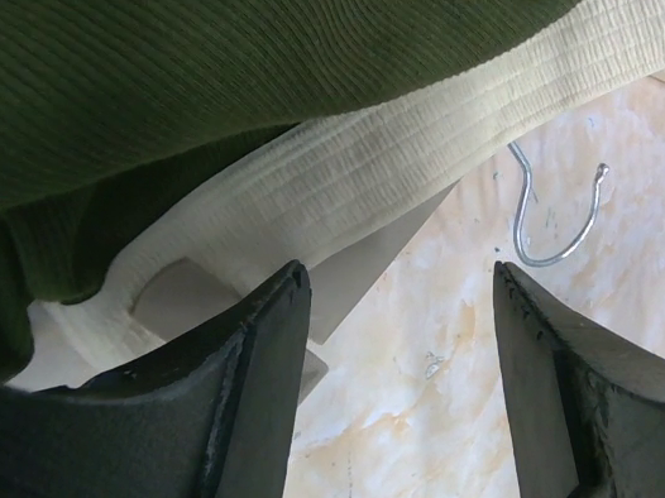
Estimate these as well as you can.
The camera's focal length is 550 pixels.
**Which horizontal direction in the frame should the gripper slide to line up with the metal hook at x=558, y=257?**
Right.

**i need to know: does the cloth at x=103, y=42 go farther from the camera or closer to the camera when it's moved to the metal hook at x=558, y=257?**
Farther.

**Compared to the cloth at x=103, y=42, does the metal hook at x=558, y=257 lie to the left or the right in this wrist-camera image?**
Right.

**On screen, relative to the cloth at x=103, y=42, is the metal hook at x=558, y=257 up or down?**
Down.

